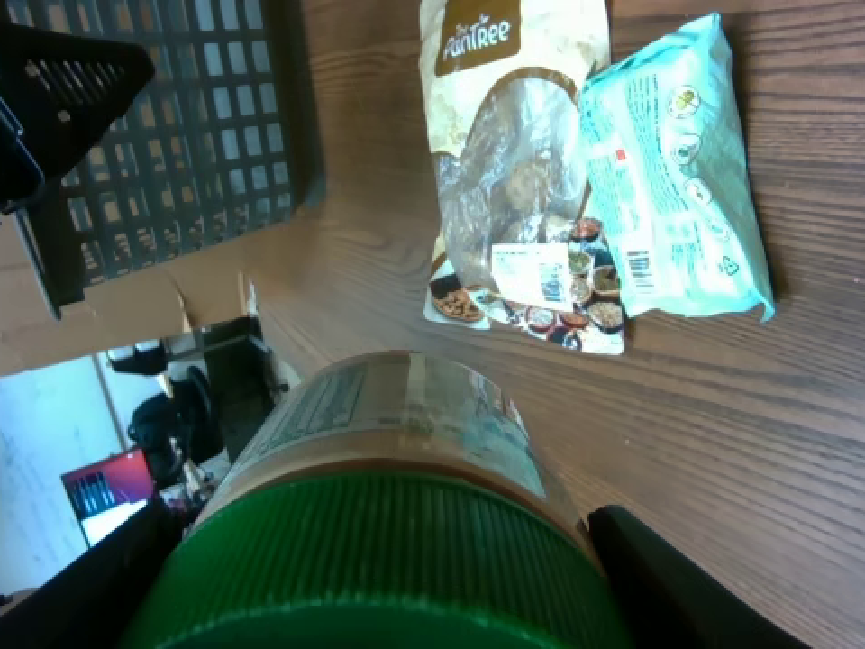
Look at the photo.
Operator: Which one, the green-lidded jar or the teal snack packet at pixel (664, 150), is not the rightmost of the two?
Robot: the green-lidded jar
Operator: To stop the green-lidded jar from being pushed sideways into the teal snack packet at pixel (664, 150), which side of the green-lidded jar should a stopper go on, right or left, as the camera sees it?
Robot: right
